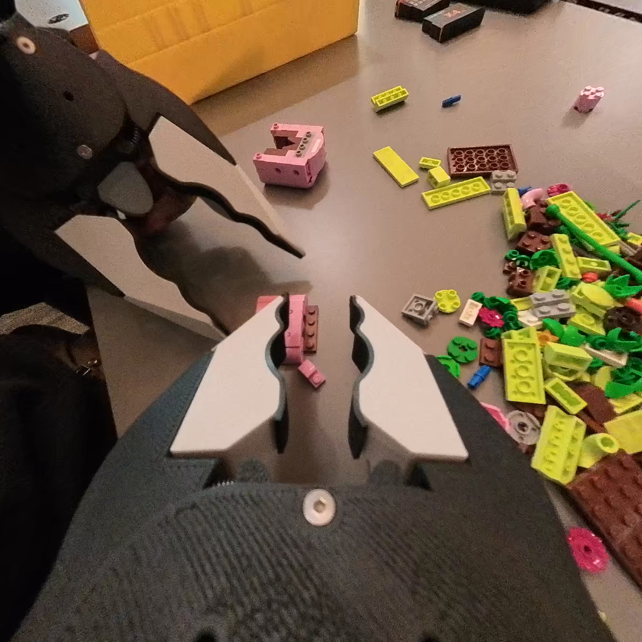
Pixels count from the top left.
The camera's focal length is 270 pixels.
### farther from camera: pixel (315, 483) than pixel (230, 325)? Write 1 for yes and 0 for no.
0

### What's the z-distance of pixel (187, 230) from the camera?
23cm.

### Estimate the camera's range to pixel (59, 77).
12cm.

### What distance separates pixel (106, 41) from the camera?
24cm.

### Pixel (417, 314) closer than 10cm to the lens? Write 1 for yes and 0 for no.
0

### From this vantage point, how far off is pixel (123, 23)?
24cm.

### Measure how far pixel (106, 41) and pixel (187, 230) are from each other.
19cm.

